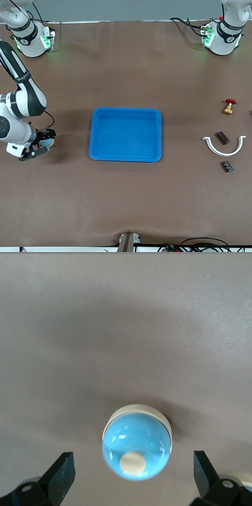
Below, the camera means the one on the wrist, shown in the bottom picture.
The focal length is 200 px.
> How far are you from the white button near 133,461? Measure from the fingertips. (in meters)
0.014 meters
